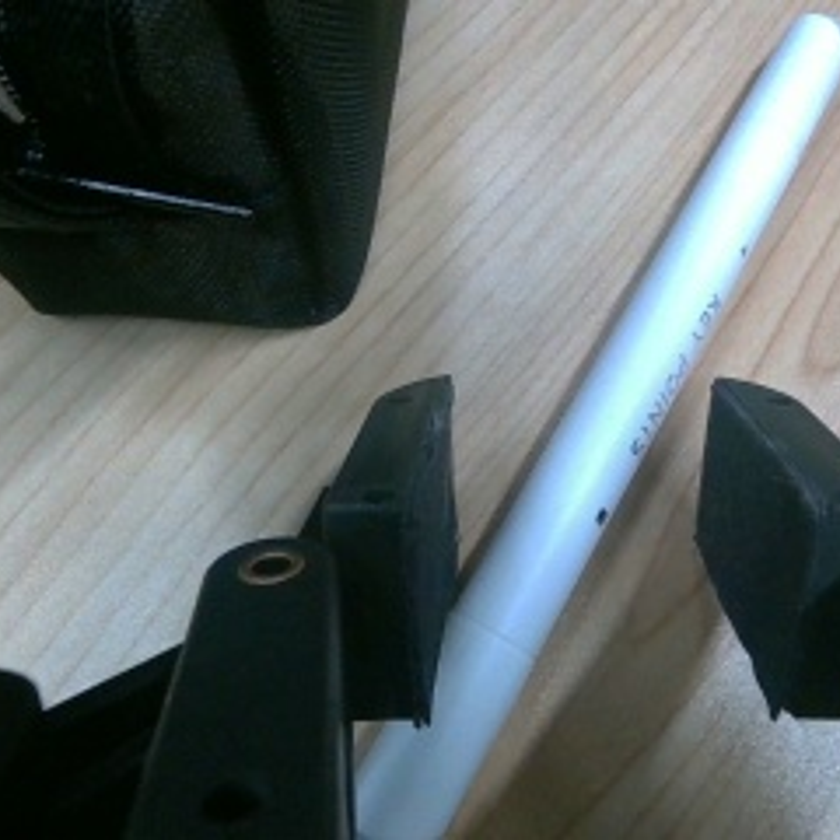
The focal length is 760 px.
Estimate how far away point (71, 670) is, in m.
0.104
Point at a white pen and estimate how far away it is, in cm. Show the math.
Position in the image: (652, 372)
Opposite edges: (566, 411), (646, 454)
Span in pixels = √((646 - 566)² + (454 - 411)²) = 91 px
True span ≈ 1.3 cm
Depth = focal length · true span / span in pixels = 760 · 1.3 / 91 = 10.9 cm
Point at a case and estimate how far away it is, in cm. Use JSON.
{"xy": [124, 159], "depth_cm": 8.2}
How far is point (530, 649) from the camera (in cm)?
9.8
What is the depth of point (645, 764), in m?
0.099
